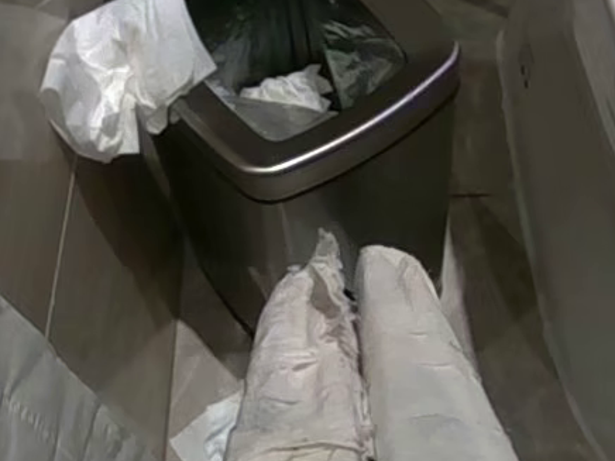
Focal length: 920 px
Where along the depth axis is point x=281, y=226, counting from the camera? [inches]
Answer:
24.2 inches.
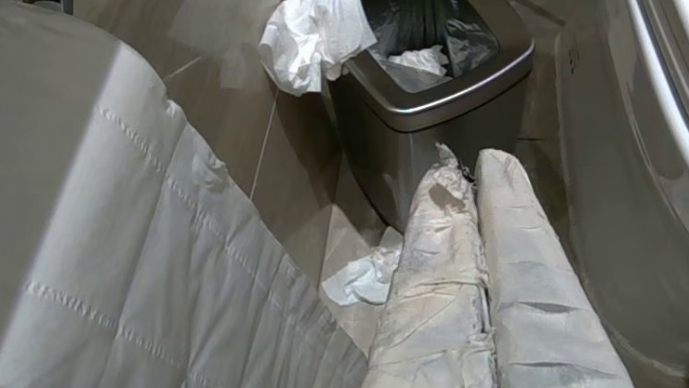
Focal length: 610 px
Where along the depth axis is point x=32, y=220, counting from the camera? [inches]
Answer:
6.2 inches.
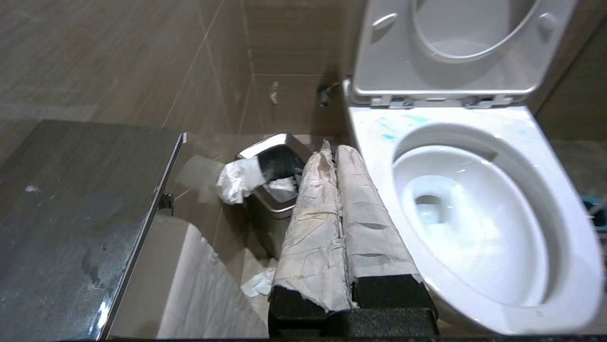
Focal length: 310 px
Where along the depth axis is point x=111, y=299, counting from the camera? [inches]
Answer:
6.8 inches.
